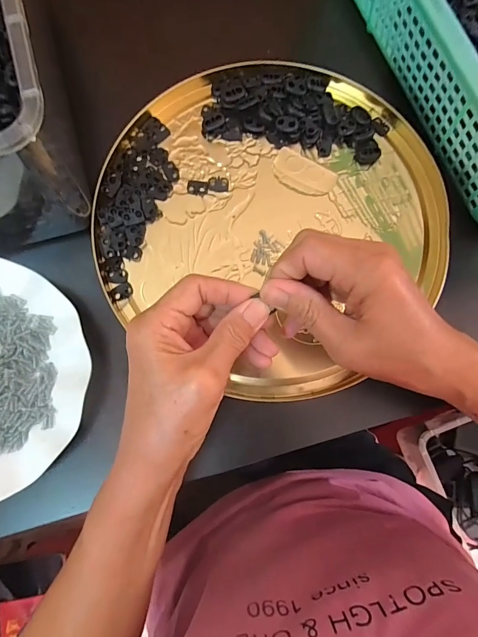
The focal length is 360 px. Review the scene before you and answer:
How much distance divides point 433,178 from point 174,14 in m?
0.31

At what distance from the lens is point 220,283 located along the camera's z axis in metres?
0.22

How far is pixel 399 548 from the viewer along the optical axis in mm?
261

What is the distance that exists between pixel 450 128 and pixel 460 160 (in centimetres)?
2.7

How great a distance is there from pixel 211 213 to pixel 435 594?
30.7cm

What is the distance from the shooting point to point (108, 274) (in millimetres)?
311

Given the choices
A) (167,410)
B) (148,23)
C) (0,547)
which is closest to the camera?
(167,410)

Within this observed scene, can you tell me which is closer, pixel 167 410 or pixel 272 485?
pixel 167 410

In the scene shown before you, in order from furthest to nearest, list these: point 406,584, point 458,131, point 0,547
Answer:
point 0,547, point 458,131, point 406,584

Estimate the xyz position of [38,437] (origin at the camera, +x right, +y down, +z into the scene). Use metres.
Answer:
(-0.151, 0.090, 0.276)

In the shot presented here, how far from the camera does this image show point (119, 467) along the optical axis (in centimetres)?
21.4

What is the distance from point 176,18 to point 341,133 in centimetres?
22.1

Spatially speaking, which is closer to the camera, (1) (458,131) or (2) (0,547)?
(1) (458,131)

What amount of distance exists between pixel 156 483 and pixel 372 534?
18.7 centimetres

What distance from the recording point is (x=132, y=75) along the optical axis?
0.38 m

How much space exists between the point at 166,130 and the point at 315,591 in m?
0.38

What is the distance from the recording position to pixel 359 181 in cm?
32.9

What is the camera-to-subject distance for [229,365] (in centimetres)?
21.1

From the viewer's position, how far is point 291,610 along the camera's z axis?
0.744 feet

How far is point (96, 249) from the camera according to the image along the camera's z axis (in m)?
0.31

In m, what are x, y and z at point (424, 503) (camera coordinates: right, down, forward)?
(0.206, 0.206, 0.406)

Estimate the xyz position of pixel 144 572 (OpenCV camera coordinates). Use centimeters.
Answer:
(-6.2, 16.7, 24.0)

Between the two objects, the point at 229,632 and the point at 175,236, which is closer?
the point at 229,632
